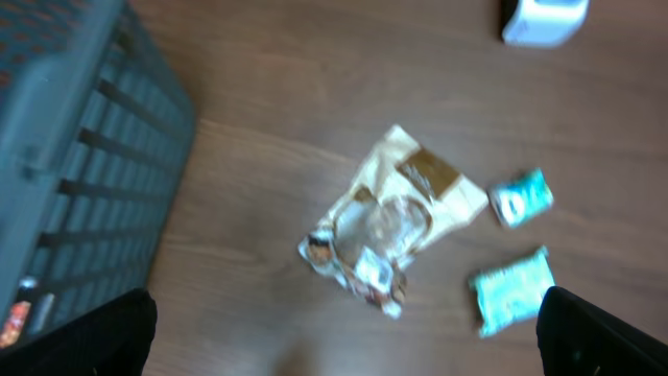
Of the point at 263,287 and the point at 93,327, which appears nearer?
the point at 93,327

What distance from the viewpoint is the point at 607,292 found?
0.469 m

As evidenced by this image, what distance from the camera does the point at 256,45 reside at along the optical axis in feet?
1.582

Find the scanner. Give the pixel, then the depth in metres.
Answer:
[543,19], 0.443 metres

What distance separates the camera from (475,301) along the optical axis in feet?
1.508

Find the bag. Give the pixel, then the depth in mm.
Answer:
(391, 218), 447 mm

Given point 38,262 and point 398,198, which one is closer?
point 38,262

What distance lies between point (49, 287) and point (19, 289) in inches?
1.23

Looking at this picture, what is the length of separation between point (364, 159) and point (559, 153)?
28.5 cm

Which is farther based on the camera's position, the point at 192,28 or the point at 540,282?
the point at 192,28

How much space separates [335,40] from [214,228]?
0.314m

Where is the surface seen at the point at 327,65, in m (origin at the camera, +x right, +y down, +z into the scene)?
(-0.012, -0.177, 0.484)

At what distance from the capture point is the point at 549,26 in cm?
45.5

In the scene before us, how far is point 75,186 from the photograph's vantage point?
0.777 ft

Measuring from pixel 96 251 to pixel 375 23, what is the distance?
44.6cm

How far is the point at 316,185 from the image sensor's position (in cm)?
46.5

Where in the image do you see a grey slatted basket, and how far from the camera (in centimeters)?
[72, 157], 22.5 centimeters

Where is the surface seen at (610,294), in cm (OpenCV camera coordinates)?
(38.5, 14.7, 46.9)

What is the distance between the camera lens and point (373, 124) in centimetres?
47.8

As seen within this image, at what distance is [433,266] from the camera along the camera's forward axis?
18.18 inches
